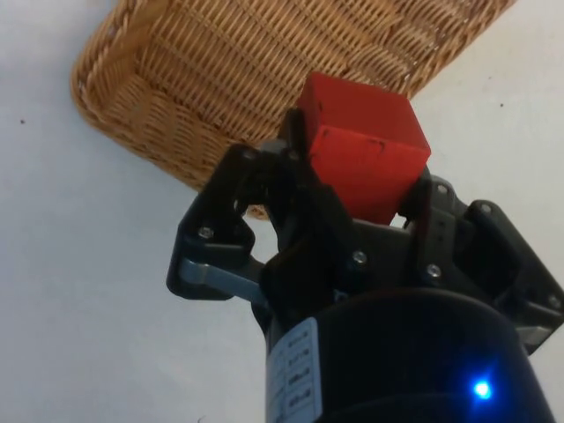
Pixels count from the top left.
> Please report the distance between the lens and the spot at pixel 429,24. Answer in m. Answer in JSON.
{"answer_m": 0.37}
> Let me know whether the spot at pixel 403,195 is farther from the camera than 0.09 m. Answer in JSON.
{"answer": true}
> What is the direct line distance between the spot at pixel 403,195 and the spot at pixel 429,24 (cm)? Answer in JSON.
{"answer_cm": 22}
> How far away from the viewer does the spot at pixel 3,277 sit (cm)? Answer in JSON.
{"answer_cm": 49}
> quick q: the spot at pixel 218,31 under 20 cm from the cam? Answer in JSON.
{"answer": false}
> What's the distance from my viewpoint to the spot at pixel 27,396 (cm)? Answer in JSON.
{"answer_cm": 59}
